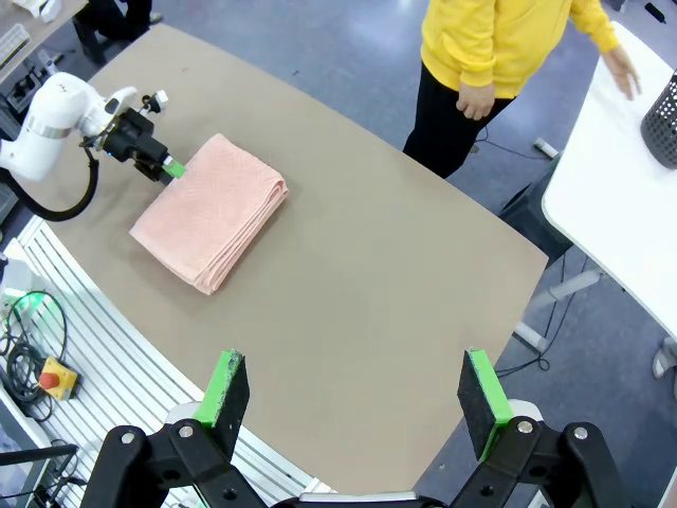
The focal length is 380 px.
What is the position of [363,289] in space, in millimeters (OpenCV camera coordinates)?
(41, 50, 671)

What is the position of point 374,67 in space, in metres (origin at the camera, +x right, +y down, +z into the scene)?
(0.195, -1.086, 1.953)

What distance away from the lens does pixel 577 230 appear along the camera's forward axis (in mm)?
743

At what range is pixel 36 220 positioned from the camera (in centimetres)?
82.7

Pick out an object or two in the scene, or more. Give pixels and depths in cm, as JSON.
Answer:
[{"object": "towel", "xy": [212, 212], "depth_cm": 63.9}, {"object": "table", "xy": [381, 306], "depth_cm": 66.3}]

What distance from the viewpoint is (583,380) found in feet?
4.92

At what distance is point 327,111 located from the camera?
783 mm

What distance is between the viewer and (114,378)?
0.73 m

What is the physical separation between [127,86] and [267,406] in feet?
2.72

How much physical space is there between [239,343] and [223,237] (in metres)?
0.18

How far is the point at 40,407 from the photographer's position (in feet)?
2.25

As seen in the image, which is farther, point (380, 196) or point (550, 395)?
point (550, 395)

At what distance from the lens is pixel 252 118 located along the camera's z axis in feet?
2.53

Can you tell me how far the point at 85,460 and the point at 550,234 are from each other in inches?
61.97

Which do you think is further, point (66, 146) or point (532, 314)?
point (532, 314)

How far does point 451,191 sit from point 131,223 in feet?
2.12

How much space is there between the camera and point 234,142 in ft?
2.46

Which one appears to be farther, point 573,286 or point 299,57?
point 299,57
